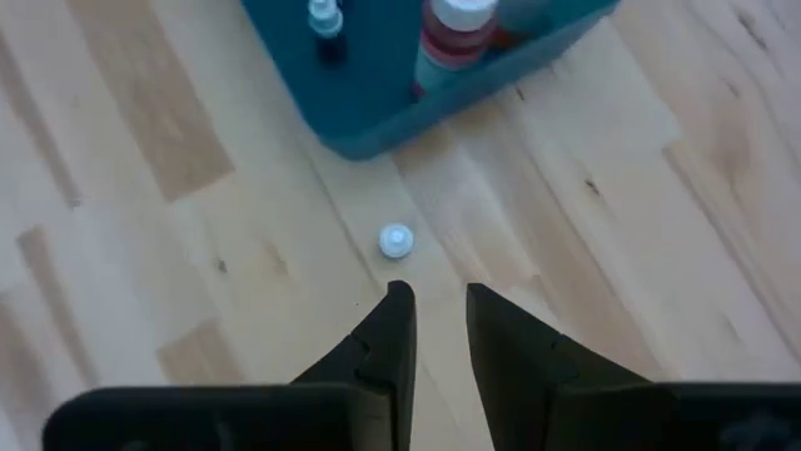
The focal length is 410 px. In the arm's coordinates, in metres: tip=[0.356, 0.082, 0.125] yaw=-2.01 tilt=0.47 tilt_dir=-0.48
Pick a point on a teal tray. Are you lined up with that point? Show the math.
Teal tray: at (363, 113)
Where the gripper would land: (415, 285)
Offset right in the picture ≈ -0.033 m
Offset up in the picture ≈ 0.107 m
Picture right, in the arm's axes = (cos(yaw), sin(yaw)) = (cos(-2.01), sin(-2.01)) = (-0.425, -0.905)
Picture up, in the arm's axes = (-sin(yaw), cos(yaw)) = (0.905, -0.425)
Move = offset right × picture right + offset up × picture up = -0.033 × (-0.425, -0.905) + 0.107 × (0.905, -0.425) = (0.111, -0.016) m
New position = tip + move = (0.356, 0.082) + (0.111, -0.016) = (0.467, 0.066) m
Distance to move = √(0.111² + (-0.016)²) = 0.112 m
Lined up (within 0.02 m)? 0.112 ≥ 0.02, so no
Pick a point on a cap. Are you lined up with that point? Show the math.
Cap: at (396, 239)
Where the gripper would land: (415, 285)
Offset right in the picture ≈ -0.012 m
Offset up in the picture ≈ 0.023 m
Picture right, in the arm's axes = (cos(yaw), sin(yaw)) = (cos(-2.01), sin(-2.01)) = (-0.425, -0.905)
Picture up, in the arm's axes = (-sin(yaw), cos(yaw)) = (0.905, -0.425)
Move = offset right × picture right + offset up × picture up = -0.012 × (-0.425, -0.905) + 0.023 × (0.905, -0.425) = (0.026, 0.001) m
New position = tip + move = (0.356, 0.082) + (0.026, 0.001) = (0.382, 0.083) m
Distance to move = √(0.026² + 0.001²) = 0.026 m
Lined up (within 0.02 m)? 0.026 ≥ 0.02, so no
